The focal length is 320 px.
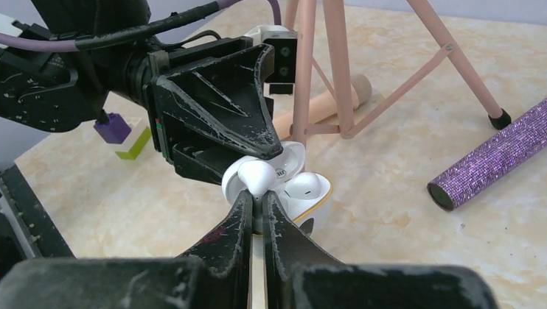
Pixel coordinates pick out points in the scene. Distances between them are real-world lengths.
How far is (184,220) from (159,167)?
0.125 m

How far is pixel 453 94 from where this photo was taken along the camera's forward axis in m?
0.452

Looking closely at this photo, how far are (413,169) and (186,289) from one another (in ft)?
1.304

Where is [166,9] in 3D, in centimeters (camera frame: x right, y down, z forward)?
(-27.8, -37.5, 81.6)

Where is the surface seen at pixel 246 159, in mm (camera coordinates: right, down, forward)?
(-13, 2, 158)

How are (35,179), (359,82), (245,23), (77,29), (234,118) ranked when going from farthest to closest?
1. (245,23)
2. (35,179)
3. (359,82)
4. (77,29)
5. (234,118)

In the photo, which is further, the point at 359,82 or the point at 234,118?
the point at 359,82

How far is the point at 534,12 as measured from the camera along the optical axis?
19.90 inches

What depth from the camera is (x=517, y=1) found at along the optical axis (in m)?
0.511

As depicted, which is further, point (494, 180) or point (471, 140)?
point (471, 140)

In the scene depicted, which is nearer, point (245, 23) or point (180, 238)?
point (180, 238)

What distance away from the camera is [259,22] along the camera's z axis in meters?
0.769

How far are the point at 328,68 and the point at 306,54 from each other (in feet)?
1.079

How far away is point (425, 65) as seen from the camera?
32.5 centimetres

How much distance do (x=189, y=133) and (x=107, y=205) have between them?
0.345 meters

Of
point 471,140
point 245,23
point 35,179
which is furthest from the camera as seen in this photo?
point 245,23

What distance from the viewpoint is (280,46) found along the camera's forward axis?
0.273 m

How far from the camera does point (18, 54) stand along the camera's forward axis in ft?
0.758

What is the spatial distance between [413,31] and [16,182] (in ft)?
2.601

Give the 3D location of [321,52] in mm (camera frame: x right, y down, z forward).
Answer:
(91, -196, 613)

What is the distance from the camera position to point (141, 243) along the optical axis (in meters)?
0.414

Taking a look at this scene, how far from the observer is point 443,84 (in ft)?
1.546

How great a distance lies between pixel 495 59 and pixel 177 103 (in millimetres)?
505
